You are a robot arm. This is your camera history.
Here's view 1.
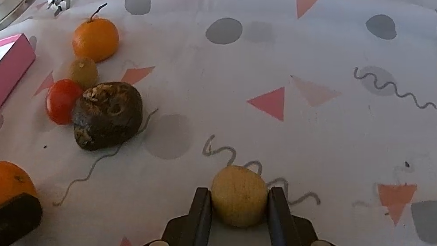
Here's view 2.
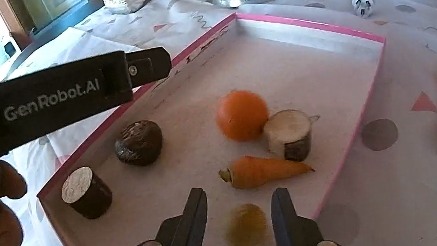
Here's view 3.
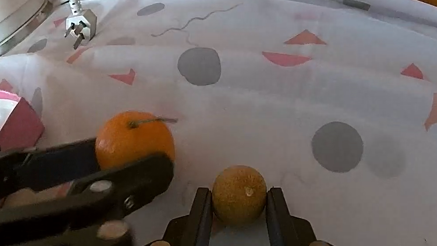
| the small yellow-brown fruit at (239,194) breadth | 0.9 in |
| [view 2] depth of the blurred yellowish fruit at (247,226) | 5.8 in |
